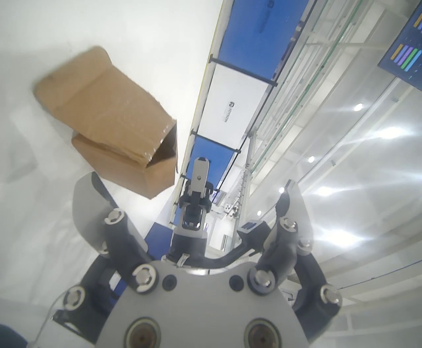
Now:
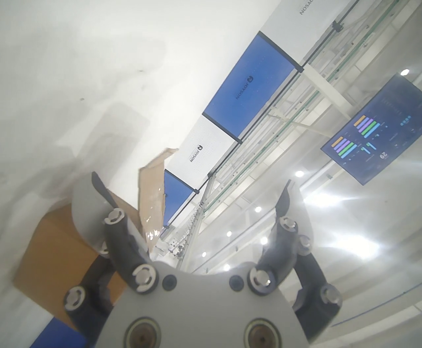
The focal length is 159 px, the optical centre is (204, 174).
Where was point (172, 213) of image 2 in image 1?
[218, 178]
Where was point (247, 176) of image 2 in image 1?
[293, 125]
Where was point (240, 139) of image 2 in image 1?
[274, 80]
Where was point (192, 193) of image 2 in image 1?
[234, 154]
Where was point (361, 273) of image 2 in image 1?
out of view
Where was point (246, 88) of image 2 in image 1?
[270, 18]
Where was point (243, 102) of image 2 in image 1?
[270, 37]
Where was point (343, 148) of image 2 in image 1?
[405, 59]
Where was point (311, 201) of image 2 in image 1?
[374, 134]
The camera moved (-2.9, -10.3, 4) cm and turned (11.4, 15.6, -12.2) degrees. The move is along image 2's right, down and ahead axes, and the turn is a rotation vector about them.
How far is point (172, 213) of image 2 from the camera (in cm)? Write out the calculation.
In image 1: (218, 178)
Lens distortion: small
With the camera's turn undone = (218, 178) rotated by (-11.4, -15.6, 12.2) degrees = (170, 209)
Disparity in y = 209 − 213 = -4 px, too small to triangulate
Depth ≈ 393.3 cm
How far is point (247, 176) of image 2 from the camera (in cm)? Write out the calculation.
In image 1: (293, 125)
Lens distortion: small
With the camera's turn undone = (293, 125) rotated by (-11.4, -15.6, 12.2) degrees = (245, 174)
Disparity in x = 245 − 247 = -2 px, too small to triangulate
Depth ≈ 586.5 cm
